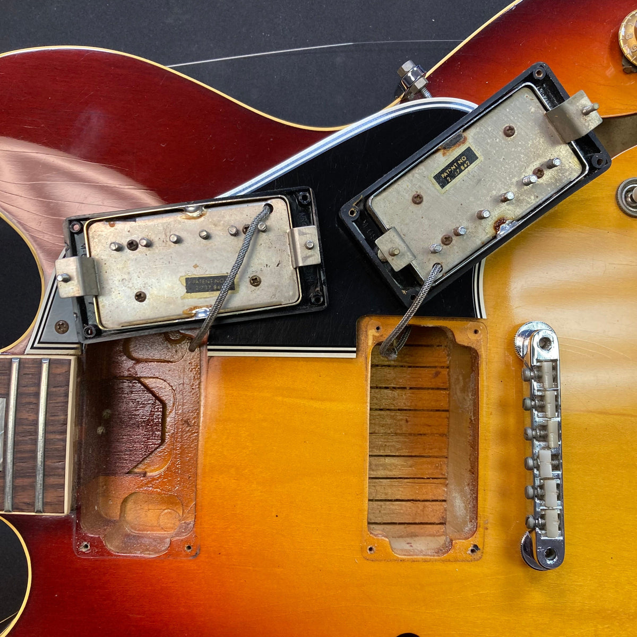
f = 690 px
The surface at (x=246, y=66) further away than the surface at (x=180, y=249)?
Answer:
yes
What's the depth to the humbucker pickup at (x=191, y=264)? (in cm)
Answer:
23.5 cm
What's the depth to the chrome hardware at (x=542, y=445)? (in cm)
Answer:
24.5 cm
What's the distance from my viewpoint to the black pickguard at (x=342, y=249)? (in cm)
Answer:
25.2 cm
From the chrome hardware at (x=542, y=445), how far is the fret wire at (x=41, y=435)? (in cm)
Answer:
17.6 cm
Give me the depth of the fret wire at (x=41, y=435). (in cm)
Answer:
24.0 cm
